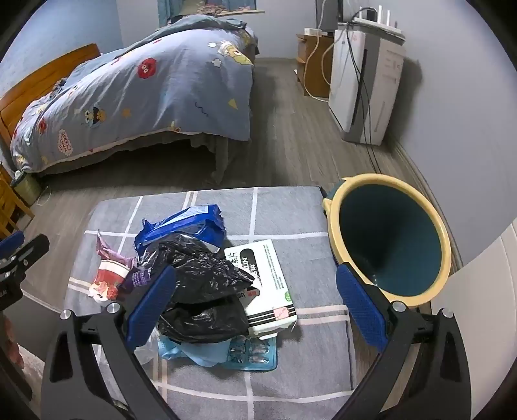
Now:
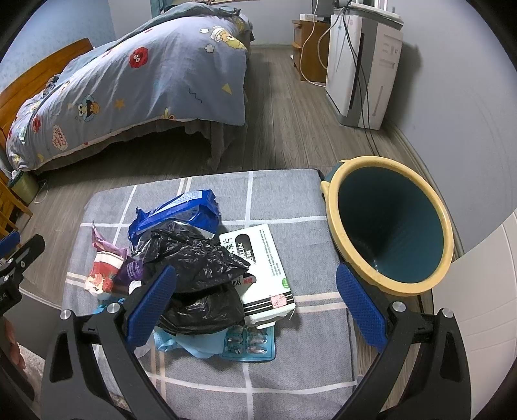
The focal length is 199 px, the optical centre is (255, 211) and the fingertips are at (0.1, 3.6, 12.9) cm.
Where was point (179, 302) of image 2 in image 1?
[186, 312]
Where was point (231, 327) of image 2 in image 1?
[234, 337]
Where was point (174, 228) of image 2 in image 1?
[180, 240]
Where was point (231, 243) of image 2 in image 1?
[236, 257]
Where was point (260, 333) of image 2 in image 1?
[263, 343]
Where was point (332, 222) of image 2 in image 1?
[333, 236]
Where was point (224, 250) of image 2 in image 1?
[229, 264]
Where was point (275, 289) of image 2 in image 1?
[277, 302]
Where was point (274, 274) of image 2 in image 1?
[277, 288]
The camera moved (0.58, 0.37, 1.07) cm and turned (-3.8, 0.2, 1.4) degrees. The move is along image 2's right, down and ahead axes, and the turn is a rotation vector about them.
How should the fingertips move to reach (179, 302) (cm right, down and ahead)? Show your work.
Match in image 1: (186, 312)
Lens distortion: significant, but it mostly cancels in the depth
Without the rotation = (186, 312) rotated by (3.8, -0.2, -1.4) degrees = (190, 298)
Disparity in x = 190 - 179 = 11 px
Pixels from centre = 190 - 255 = -65 px
Depth = (focal length * move right - pixels from centre * move ahead) / disparity = (199 * 0.58 - (-65) * 1.07) / 11 = (115.42 - (-69.55)) / 11 = 184.97 / 11 = 16.8 cm
Right of the camera: about -7.3 cm
Down from the camera: about 8.9 cm
Offset = (right, down, depth) - fingertips = (-7.3, 8.9, 16.8) - (0.1, 3.6, 12.9) = (-7.4, 5.3, 3.9) cm
If I closed now, would that point be between the fingertips? no
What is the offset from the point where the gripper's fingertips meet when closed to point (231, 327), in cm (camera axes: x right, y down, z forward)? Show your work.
Match in image 1: (234, 337)
Lens distortion: too large to triangulate
Depth: about 20.8 cm
Right of the camera: about -2.9 cm
Down from the camera: about 13.8 cm
Offset = (right, down, depth) - fingertips = (-2.9, 13.8, 20.8) - (0.1, 3.6, 12.9) = (-3.0, 10.2, 7.9) cm
If I closed now, would that point be between the fingertips? no
